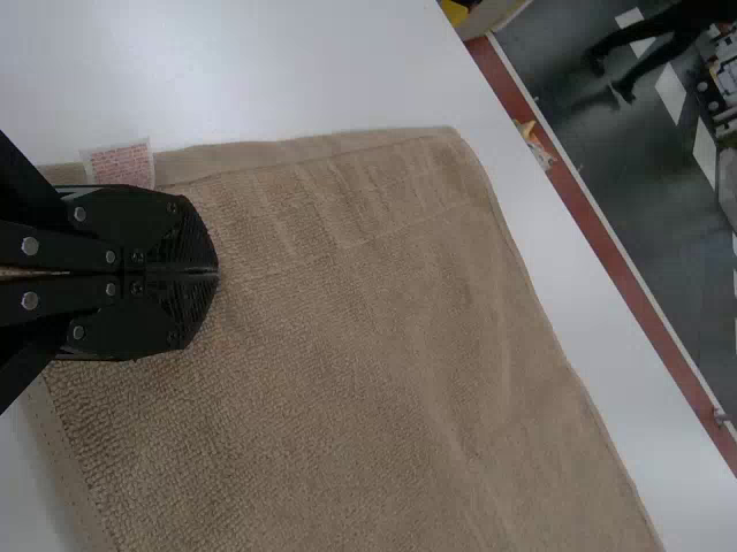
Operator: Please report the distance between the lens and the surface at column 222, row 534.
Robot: 7 inches
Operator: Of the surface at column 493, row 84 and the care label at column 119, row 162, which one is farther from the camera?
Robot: The surface at column 493, row 84
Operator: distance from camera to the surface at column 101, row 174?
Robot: 8 inches
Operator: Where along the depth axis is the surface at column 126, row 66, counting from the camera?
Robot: 9 inches
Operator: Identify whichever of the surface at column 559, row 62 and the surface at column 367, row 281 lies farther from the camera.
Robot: The surface at column 559, row 62
